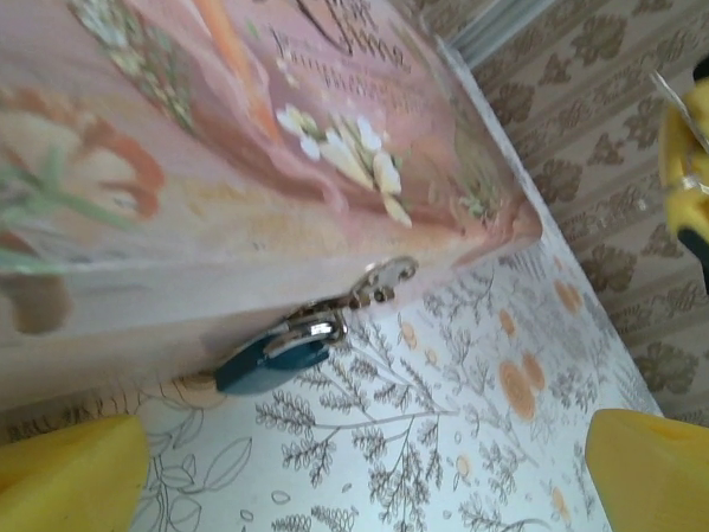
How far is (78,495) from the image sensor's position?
7.4 centimetres

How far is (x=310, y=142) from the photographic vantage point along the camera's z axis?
92 millimetres

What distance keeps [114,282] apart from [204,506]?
9.9 centimetres

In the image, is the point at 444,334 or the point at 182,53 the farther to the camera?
the point at 444,334

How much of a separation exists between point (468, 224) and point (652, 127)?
0.592 metres

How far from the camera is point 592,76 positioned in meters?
0.623

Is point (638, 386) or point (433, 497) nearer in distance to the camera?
point (433, 497)

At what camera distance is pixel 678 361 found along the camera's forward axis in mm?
558

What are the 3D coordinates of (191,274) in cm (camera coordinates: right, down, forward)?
(-2.1, 0.1, 6.0)

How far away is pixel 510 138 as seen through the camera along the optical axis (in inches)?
27.28

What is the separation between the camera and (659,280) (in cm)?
57.3

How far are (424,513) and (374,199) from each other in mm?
145

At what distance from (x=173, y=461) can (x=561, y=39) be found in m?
0.729

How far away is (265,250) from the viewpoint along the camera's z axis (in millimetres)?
68

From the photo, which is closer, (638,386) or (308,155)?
(308,155)

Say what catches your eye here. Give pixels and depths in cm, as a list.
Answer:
- padlock [268,357]: 11.4 cm

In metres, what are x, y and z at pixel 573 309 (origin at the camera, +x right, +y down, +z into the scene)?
(0.227, 0.045, 0.474)

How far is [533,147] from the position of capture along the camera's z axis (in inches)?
26.48
